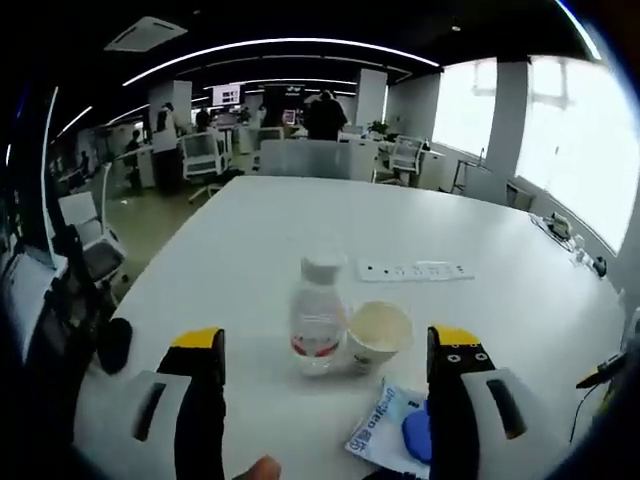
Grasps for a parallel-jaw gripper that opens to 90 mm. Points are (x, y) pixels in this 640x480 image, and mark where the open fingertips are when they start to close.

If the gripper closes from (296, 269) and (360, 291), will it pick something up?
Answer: Yes

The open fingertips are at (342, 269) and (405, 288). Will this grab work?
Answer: No

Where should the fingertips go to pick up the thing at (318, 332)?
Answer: [[280, 283], [357, 300]]

